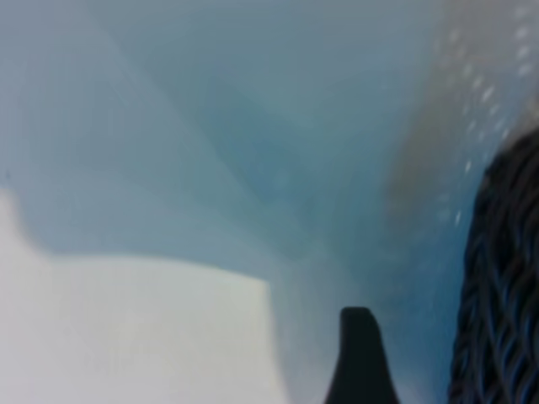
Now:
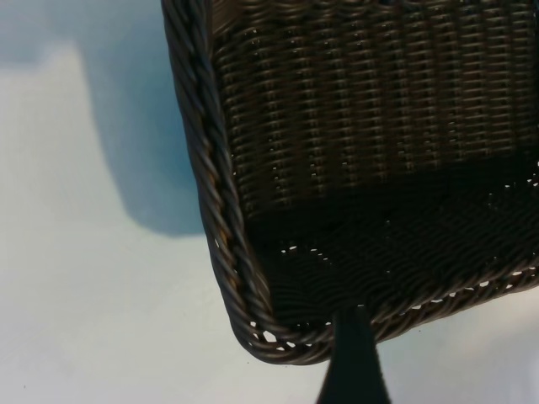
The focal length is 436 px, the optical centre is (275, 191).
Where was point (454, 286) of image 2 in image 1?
out of view
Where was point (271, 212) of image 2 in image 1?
out of view
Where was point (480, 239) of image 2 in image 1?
out of view
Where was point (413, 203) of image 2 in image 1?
out of view
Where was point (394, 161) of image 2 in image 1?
out of view
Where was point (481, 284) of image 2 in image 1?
out of view
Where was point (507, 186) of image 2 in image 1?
out of view
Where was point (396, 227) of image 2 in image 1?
out of view
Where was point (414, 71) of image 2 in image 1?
out of view
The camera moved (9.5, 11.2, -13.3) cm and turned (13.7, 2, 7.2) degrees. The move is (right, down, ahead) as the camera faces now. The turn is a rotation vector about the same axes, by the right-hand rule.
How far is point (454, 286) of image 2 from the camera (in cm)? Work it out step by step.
Same point in image 1: out of view, so can't triangulate
Estimated depth ≈ 23.2 cm
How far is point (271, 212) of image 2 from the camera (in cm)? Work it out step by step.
Same point in image 1: out of view, so can't triangulate
Estimated depth ≈ 27.9 cm
